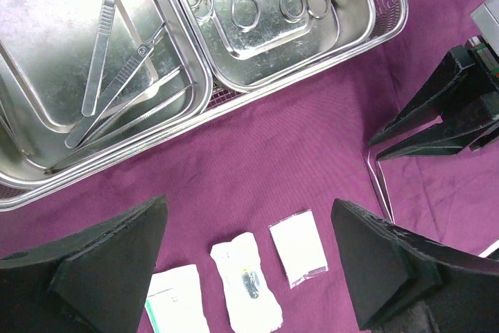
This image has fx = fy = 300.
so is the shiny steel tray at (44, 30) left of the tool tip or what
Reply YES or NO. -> YES
